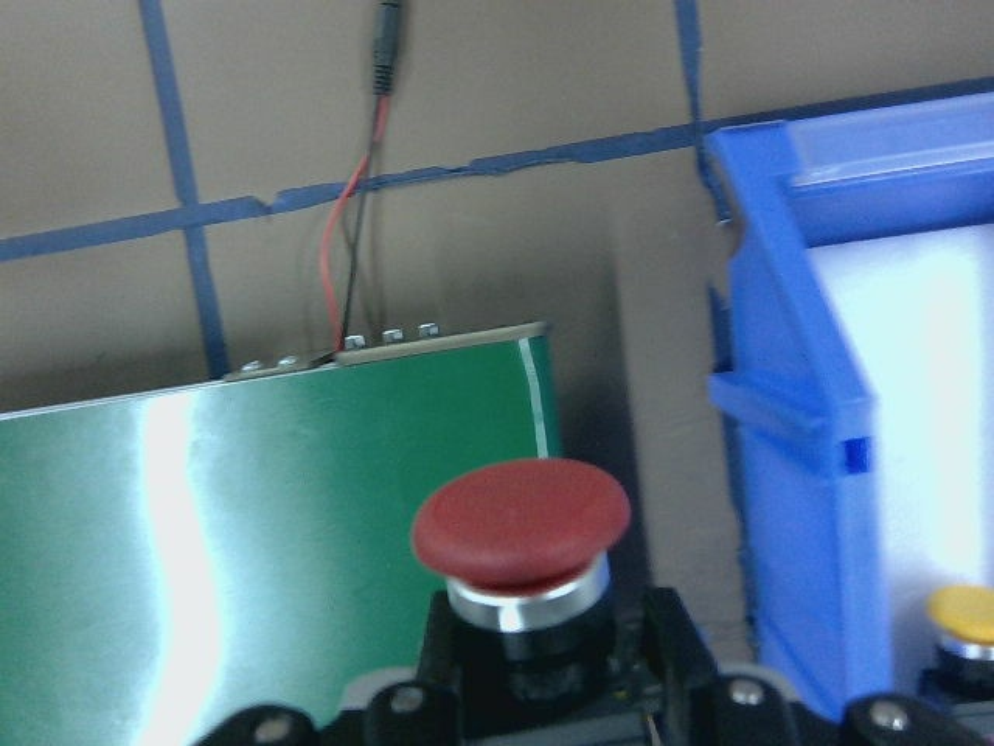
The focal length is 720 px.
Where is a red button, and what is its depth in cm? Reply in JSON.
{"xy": [508, 527], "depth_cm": 13.1}
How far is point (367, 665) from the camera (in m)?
0.290
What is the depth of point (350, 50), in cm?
32.7
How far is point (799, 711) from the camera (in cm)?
11.4
